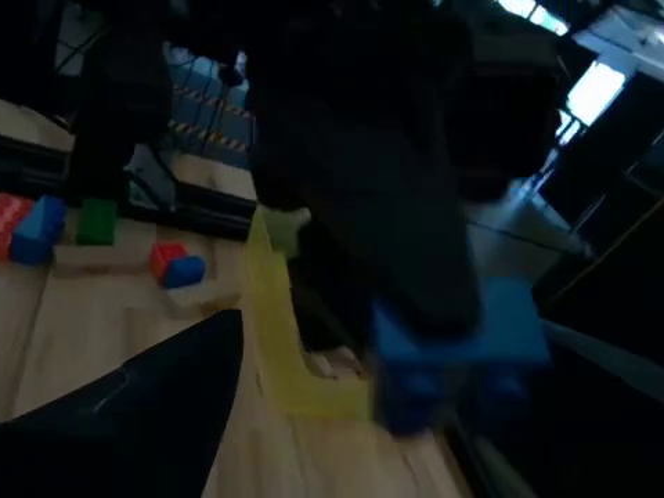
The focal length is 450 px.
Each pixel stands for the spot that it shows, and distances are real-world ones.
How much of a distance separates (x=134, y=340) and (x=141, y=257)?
0.319 ft

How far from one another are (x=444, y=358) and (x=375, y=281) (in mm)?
20

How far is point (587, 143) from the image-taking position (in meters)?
3.938

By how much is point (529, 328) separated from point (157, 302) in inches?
15.73

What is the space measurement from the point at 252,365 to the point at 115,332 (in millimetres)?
124

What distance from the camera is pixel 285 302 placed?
16.37 inches

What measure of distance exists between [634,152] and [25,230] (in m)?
4.354

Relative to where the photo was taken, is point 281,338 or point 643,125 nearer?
point 281,338

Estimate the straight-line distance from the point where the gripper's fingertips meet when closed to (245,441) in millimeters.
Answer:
303

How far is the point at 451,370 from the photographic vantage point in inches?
3.22

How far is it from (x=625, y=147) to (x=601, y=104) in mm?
433

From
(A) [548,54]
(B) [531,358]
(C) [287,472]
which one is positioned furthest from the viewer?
(C) [287,472]

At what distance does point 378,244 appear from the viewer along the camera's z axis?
0.299 feet

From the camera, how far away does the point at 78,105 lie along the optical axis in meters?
0.417

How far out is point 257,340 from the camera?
0.454 metres

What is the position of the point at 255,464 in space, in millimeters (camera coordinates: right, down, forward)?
(-61, 170, 356)

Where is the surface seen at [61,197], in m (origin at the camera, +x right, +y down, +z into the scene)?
(-0.277, -0.053, 0.461)

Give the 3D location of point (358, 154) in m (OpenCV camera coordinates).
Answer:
(0.006, -0.022, 0.106)

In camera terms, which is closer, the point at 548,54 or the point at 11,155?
the point at 548,54

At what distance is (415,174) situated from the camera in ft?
0.333

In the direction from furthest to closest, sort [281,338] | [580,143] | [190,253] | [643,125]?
[580,143]
[643,125]
[190,253]
[281,338]

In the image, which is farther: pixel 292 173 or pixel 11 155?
pixel 11 155

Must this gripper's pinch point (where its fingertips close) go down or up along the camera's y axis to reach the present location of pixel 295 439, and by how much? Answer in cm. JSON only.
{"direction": "down", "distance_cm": 14.6}

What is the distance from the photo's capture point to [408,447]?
1.452 feet

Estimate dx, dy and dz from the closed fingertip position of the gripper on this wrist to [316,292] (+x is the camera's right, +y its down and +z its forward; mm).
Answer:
(-17, -5, 33)

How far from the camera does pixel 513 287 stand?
0.300 feet

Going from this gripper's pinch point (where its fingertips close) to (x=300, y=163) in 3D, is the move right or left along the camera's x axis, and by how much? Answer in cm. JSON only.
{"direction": "left", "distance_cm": 1.9}
